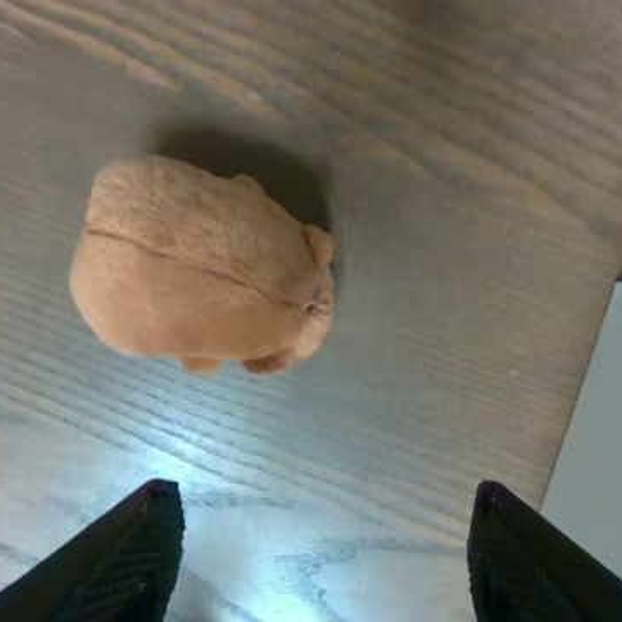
Moving straight along its axis, the tool tip reaches the level of the brown plush toy after 11.0 cm.
To be in line with the brown plush toy, the fingertips should slide 4.0 cm left.
